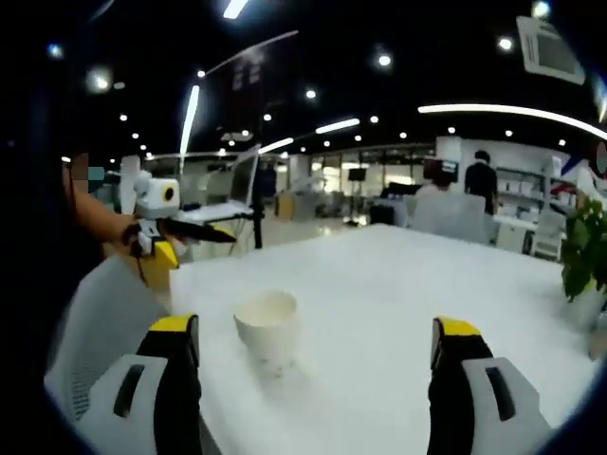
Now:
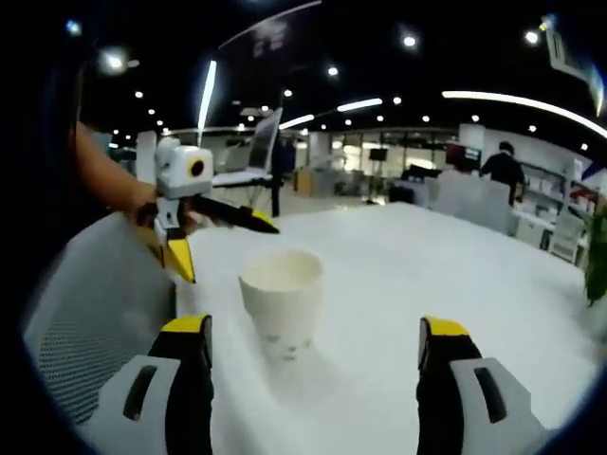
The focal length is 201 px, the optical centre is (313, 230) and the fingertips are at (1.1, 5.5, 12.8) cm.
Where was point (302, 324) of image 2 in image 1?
[285, 349]
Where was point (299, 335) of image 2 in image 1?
[283, 358]
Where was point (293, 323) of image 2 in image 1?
[278, 349]
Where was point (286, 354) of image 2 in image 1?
[274, 373]
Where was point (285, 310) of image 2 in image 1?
[271, 340]
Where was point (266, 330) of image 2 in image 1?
[256, 354]
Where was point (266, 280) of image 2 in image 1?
[254, 317]
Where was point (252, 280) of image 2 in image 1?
[243, 317]
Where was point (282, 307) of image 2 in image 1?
[268, 338]
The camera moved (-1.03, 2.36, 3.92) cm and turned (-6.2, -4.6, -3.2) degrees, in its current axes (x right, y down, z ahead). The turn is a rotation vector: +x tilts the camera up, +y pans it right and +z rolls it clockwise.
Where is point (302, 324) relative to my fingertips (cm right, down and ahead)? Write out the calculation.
In image 1: (285, 349)
Lens distortion: too large to triangulate
Depth ≈ 15.5 cm
Right of the camera ≈ -0.9 cm
Down from the camera ≈ 7.9 cm
From the fingertips = (right, down, depth) - fingertips = (-0.9, 7.9, 15.5) - (1.1, 5.5, 12.8) = (-2.0, 2.4, 2.7) cm
Between the fingers? no
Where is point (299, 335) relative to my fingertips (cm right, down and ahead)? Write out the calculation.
In image 1: (283, 358)
Lens distortion: too large to triangulate
Depth ≈ 16.1 cm
Right of the camera ≈ -1.3 cm
Down from the camera ≈ 9.3 cm
From the fingertips = (right, down, depth) - fingertips = (-1.3, 9.3, 16.1) - (1.1, 5.5, 12.8) = (-2.4, 3.8, 3.3) cm
Between the fingers? no
